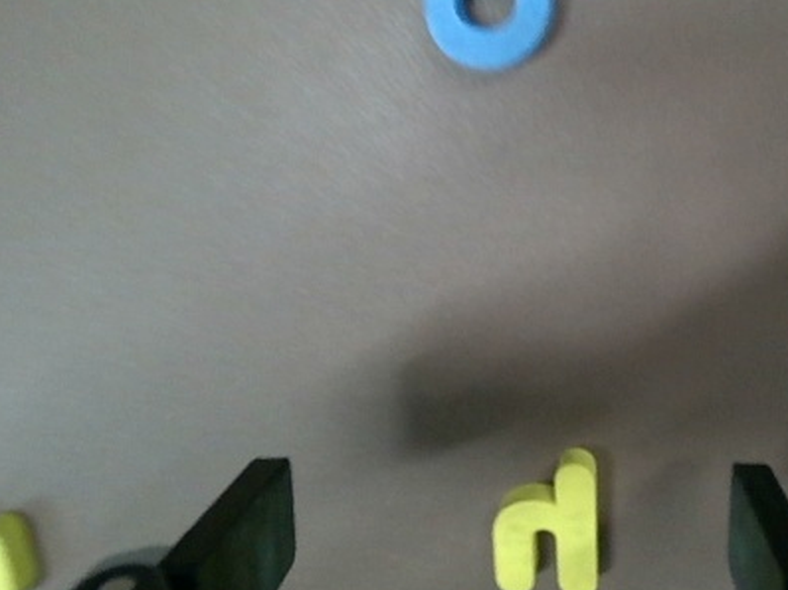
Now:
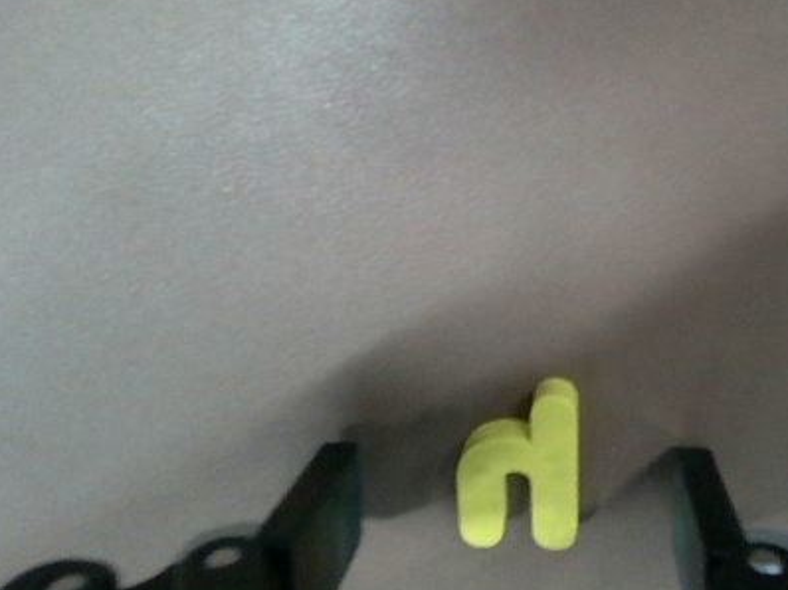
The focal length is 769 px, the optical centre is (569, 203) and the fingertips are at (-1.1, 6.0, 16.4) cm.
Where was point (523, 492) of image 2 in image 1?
[550, 547]
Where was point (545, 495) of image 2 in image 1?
[569, 550]
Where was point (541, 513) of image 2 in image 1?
[566, 565]
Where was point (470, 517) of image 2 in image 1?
[505, 569]
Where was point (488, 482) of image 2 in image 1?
[519, 538]
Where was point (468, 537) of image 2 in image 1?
[503, 586]
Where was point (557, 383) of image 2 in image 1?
[578, 452]
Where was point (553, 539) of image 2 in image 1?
[577, 588]
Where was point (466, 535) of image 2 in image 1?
[502, 584]
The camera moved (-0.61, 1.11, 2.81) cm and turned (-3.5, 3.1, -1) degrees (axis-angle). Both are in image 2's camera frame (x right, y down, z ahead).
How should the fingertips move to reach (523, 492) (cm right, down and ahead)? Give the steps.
In image 1: (550, 547)
Lens distortion: small
Corrected for the turn = (550, 547) rotated by (3.5, -3.1, 1) degrees = (504, 492)
Disparity in x = 504 - 523 = -19 px
Pixels from centre = 504 - 569 = -65 px
Depth = (focal length * move right - pixels from centre * move ahead) / disparity = (769 * (-0.61) - (-65) * 2.81) / (-19) = (-469.09 - (-182.65)) / (-19) = -286.44 / (-19) = 15.1 cm
Right of the camera = (x - centre x) * depth / focal length = (523 - 569) * 15.1 / 769 = -0.9 cm
Down from the camera = (y - centre y) * depth / focal length = (492 - 203) * 15.1 / 769 = 5.7 cm
Offset = (right, down, depth) - fingertips = (-0.9, 5.7, 15.1) - (-1.1, 6.0, 16.4) = (0.2, -0.3, -1.3) cm
Between the fingers? yes
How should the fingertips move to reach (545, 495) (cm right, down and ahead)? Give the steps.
In image 1: (569, 550)
Lens distortion: small
Corrected for the turn = (569, 550) rotated by (3.5, -3.1, 1) degrees = (522, 495)
Disparity in x = 522 - 545 = -23 px
Pixels from centre = 522 - 569 = -47 px
Depth = (focal length * move right - pixels from centre * move ahead) / disparity = (769 * (-0.61) - (-47) * 2.81) / (-23) = (-469.09 - (-132.07)) / (-23) = -337.02 / (-23) = 14.7 cm
Right of the camera = (x - centre x) * depth / focal length = (545 - 569) * 14.7 / 769 = -0.5 cm
Down from the camera = (y - centre y) * depth / focal length = (495 - 203) * 14.7 / 769 = 5.6 cm
Offset = (right, down, depth) - fingertips = (-0.5, 5.6, 14.7) - (-1.1, 6.0, 16.4) = (0.6, -0.4, -1.7) cm
Between the fingers? yes
